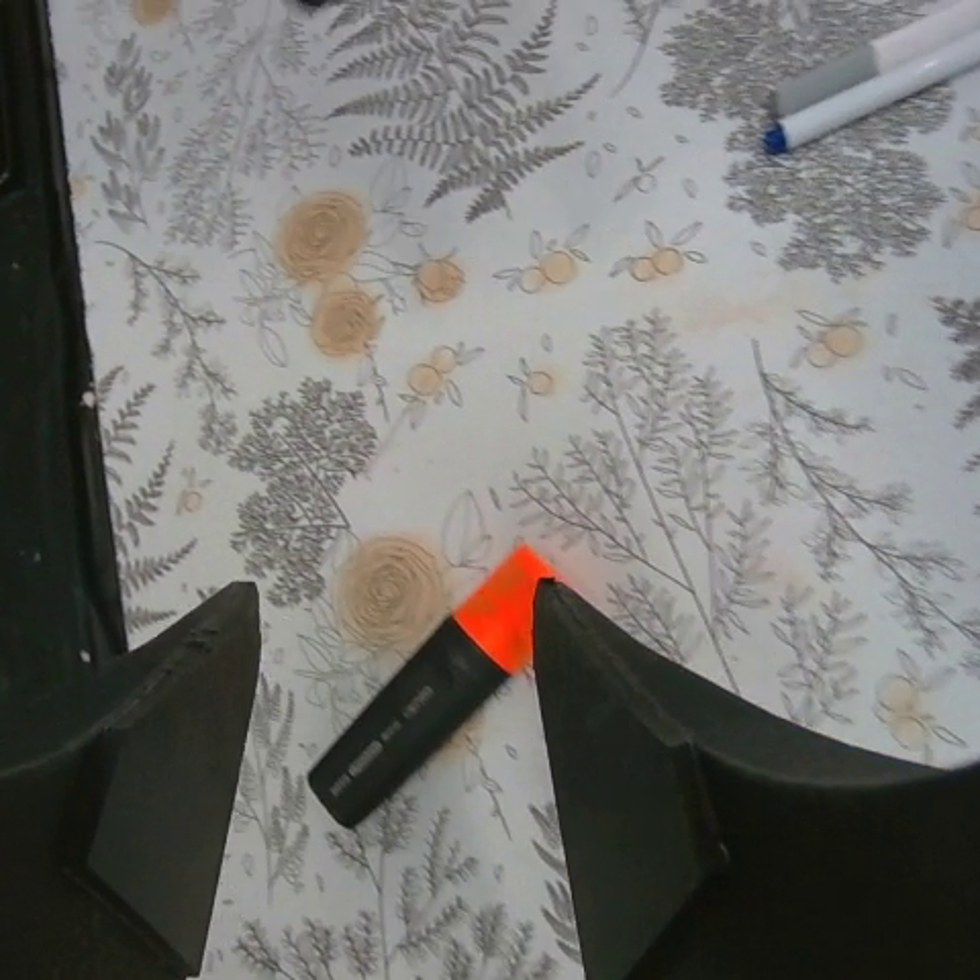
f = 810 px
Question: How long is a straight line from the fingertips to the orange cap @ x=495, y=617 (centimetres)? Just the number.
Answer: 10.2

